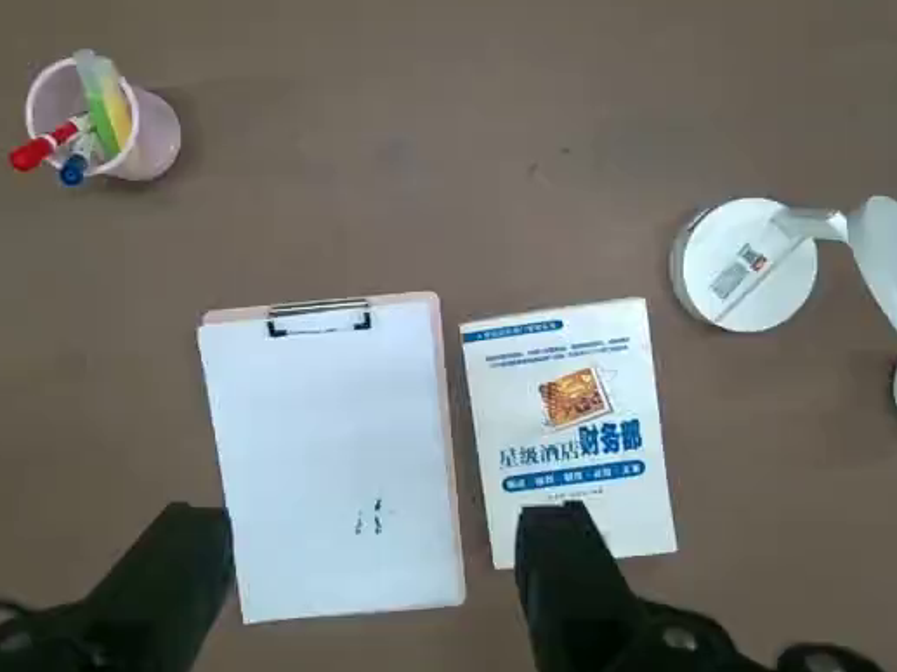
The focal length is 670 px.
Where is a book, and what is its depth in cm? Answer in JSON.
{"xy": [561, 381], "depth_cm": 61.4}
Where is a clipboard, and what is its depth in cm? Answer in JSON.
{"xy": [325, 389], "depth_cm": 63.0}
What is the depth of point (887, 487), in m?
0.631
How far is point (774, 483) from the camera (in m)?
0.634
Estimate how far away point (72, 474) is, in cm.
65.2
